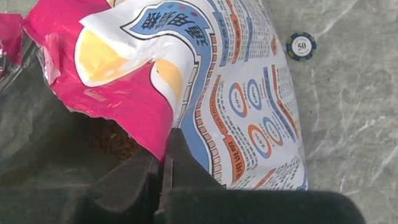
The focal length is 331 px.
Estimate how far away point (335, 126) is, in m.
0.450
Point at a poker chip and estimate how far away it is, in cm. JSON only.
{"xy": [301, 46], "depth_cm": 44.9}
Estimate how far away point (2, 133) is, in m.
0.163
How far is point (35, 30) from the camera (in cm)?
17.6
